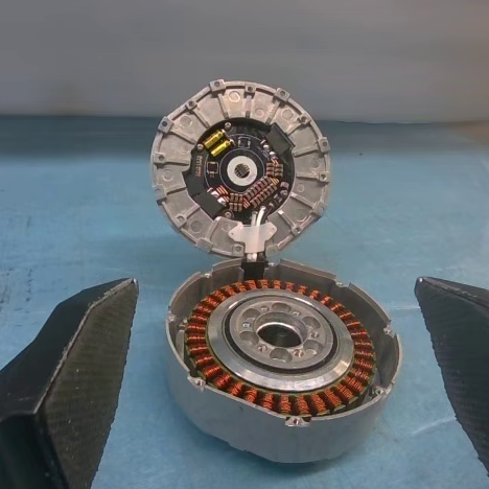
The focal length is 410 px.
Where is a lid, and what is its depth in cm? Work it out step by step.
Pixel: (240, 156)
Edges: (188, 100), (293, 240)
Size in the image = √((293 - 188)² + (240 - 100)²) = 175 px
Physical size ≈ 8.7 cm
Depth = focal length × physical size / size in the image = 410 × 8.7 / 175 = 20.4 cm
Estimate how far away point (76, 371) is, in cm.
7.1
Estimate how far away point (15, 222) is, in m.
0.30
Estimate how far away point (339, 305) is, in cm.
18.9
